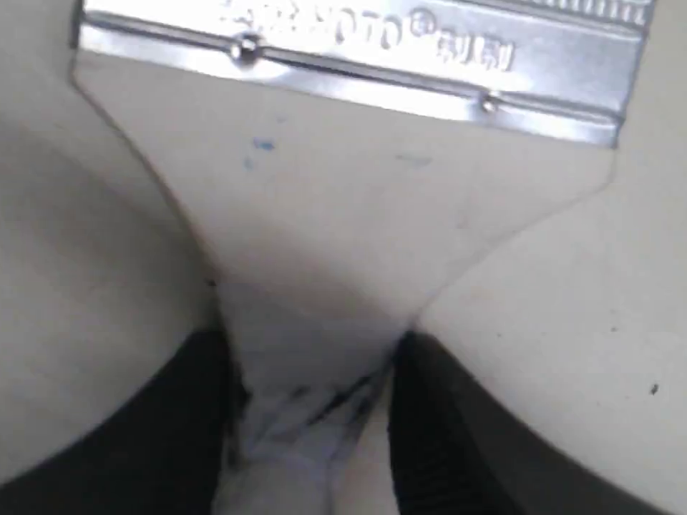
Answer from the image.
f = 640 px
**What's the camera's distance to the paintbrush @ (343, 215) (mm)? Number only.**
105

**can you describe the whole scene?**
a pale, tapering handle with a few blue and dark marks runs up to a shiny metal band with raised lettering, like a flat paintbrush. two blurry dark gripper fingers sit on either side of its narrow part at the bottom. behind it is a plain off-white surface with a few dark specks.

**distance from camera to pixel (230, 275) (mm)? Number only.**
106

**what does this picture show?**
a close-up of what looks like a flat paintbrush, with a pale handle and a shiny metal band, between two dark gripper fingers over a pale surface.

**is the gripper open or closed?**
closed around a pale handle

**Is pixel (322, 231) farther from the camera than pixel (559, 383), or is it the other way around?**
pixel (559, 383)

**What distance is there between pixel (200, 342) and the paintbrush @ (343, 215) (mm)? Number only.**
33

